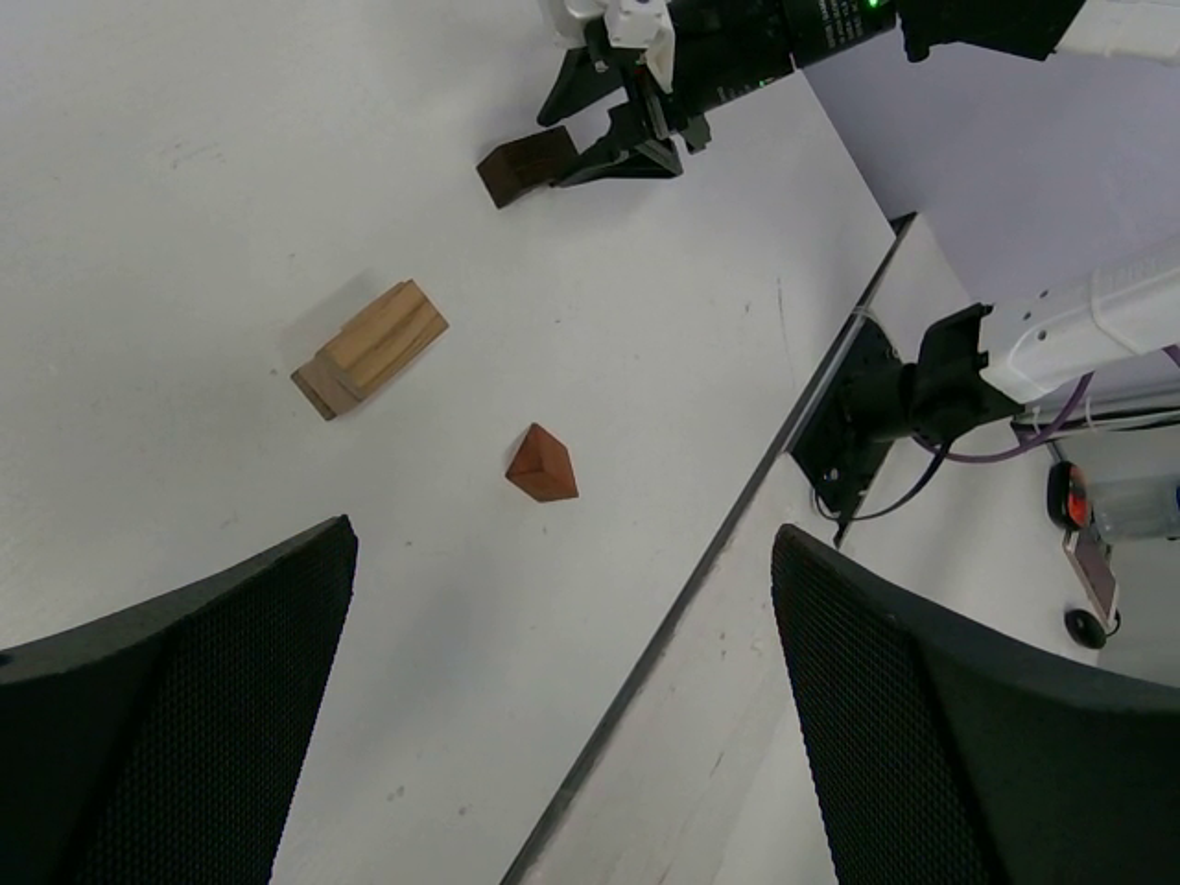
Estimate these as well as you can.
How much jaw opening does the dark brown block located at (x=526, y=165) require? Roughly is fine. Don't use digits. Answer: three centimetres
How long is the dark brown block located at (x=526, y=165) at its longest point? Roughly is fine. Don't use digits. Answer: six centimetres
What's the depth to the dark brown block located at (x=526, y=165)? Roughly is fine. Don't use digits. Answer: forty-five centimetres
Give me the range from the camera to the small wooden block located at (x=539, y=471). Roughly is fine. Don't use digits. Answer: forty-one centimetres
